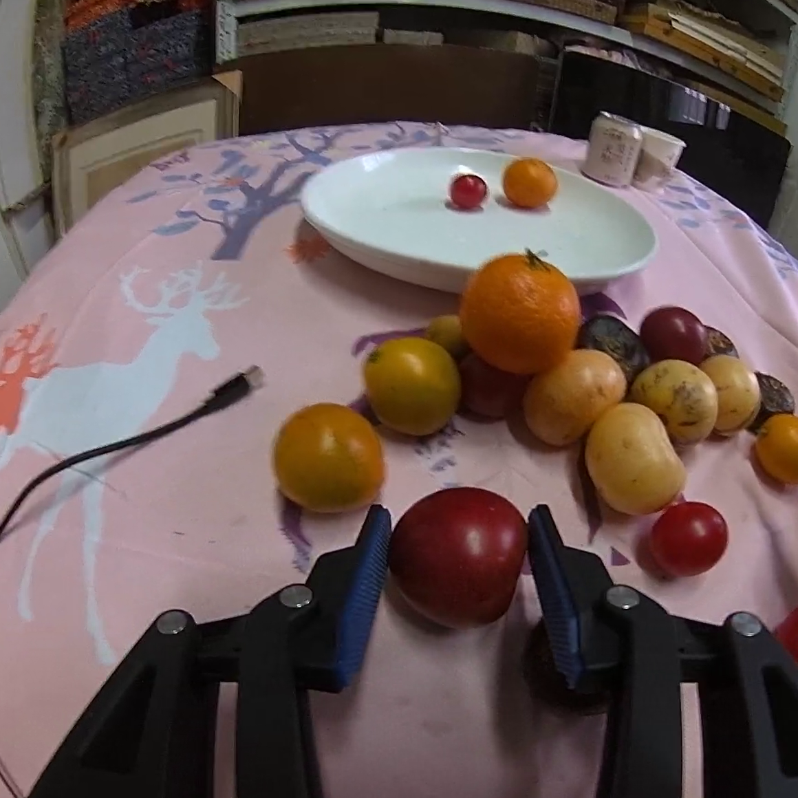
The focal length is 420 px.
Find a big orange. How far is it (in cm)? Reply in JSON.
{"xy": [519, 306], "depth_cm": 13.9}
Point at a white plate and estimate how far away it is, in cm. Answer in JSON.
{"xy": [381, 210], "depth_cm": 29.4}
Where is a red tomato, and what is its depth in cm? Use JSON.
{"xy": [691, 532], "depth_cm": 12.7}
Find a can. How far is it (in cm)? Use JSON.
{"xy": [614, 138], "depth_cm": 40.4}
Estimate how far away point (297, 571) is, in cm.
12.7
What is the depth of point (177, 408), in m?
0.162
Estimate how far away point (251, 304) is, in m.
0.215
